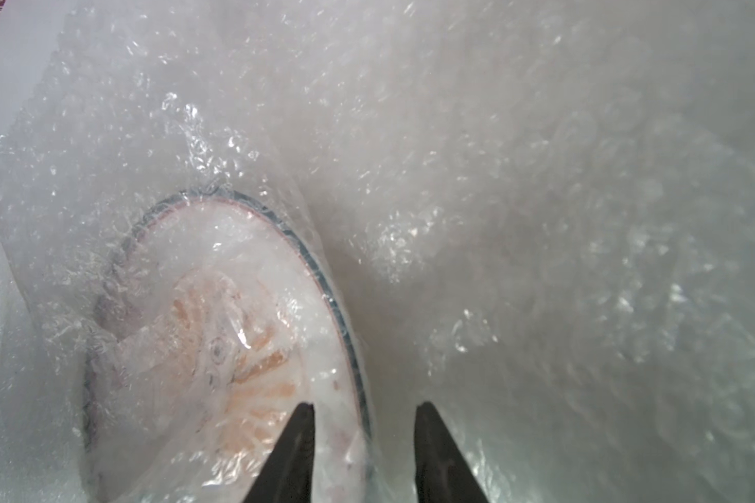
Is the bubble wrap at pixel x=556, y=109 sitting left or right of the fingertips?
right
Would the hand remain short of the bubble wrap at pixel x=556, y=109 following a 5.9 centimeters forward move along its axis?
no
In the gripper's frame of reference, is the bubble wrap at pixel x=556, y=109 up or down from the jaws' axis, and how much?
up: 7.0 centimeters
